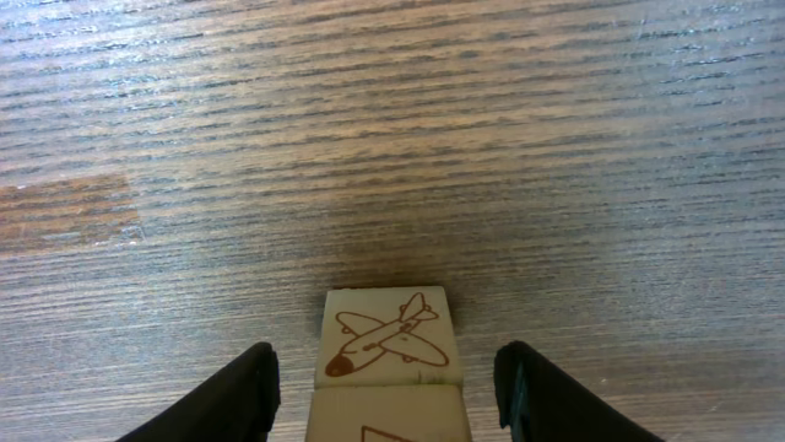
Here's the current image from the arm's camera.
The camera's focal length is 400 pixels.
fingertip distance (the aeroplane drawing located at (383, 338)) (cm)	1.1
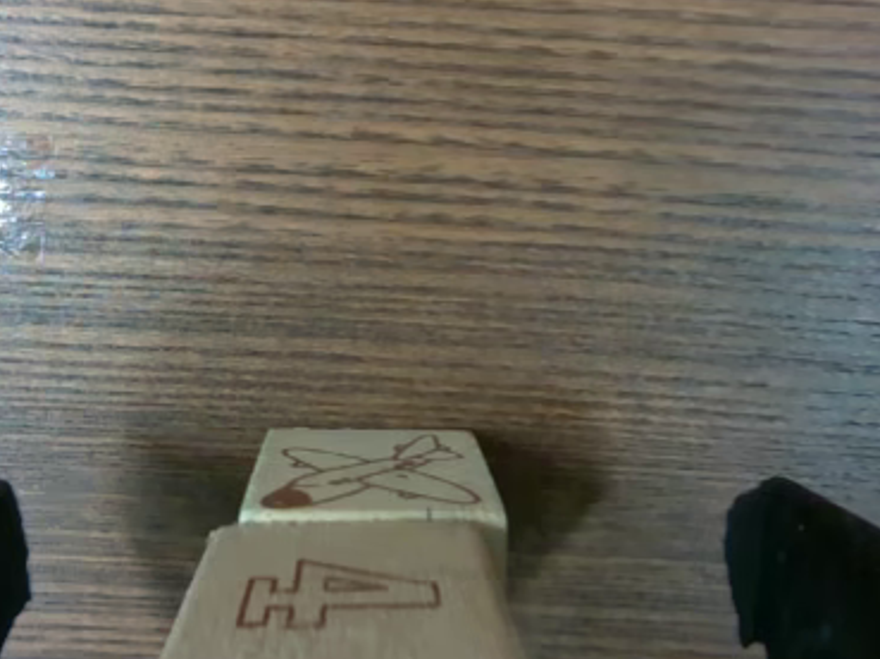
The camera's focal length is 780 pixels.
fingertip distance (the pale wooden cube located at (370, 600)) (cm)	2.1
